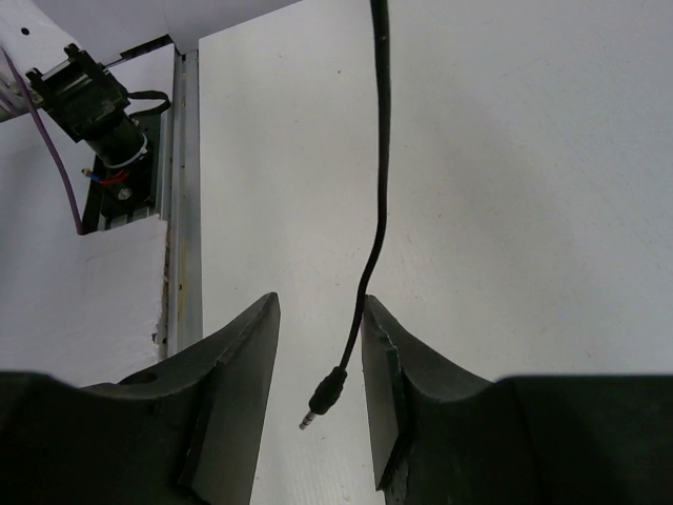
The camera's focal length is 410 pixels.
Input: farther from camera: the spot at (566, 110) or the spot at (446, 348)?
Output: spot at (566, 110)
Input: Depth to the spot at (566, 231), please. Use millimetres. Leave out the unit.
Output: 350
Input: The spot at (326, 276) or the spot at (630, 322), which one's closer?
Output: spot at (630, 322)
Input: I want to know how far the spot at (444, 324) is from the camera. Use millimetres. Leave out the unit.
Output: 332
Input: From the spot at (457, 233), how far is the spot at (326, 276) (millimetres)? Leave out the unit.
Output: 127
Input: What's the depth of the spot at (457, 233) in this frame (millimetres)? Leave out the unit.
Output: 377
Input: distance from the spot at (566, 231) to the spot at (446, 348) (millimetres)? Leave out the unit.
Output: 148
